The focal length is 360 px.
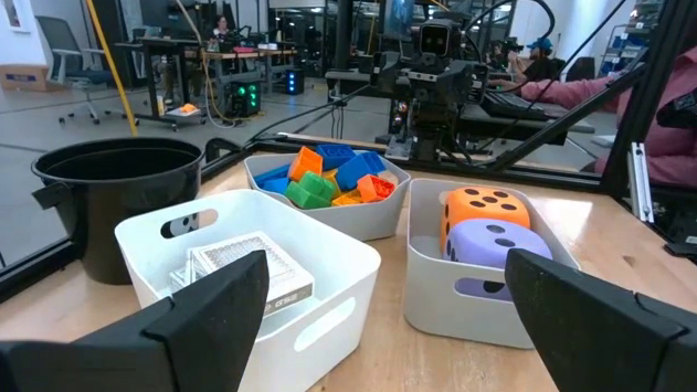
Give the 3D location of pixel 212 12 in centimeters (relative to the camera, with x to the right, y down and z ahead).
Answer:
(-146.9, -198.2, 387.0)

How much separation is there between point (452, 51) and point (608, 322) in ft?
1.828

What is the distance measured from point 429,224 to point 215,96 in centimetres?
429.5

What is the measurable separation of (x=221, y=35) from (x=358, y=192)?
4046 mm

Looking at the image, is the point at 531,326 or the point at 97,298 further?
the point at 97,298

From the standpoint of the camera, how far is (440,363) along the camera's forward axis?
0.285m

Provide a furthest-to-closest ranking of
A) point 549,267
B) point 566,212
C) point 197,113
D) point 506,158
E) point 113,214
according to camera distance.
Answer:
point 197,113 → point 506,158 → point 566,212 → point 113,214 → point 549,267

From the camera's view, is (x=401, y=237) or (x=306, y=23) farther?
(x=306, y=23)

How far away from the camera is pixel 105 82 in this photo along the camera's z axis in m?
4.352

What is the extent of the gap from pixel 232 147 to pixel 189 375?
698 mm

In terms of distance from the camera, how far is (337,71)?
1165 mm

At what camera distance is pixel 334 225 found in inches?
16.59

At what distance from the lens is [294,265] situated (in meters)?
0.299

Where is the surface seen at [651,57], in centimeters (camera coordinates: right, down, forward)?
(50.5, -23.0, 58.7)

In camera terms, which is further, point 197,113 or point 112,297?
point 197,113

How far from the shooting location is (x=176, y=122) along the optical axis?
4.011 metres

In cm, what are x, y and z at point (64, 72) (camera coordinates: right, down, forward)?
(-333.0, -145.1, 419.7)

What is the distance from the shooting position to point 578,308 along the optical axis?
0.249ft

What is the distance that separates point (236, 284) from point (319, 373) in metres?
0.209

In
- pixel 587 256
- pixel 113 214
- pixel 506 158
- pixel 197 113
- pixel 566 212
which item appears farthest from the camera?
pixel 197 113

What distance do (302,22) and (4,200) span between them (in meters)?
3.333

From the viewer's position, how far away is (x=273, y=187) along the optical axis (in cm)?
44.6

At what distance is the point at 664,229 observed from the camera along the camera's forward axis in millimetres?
676
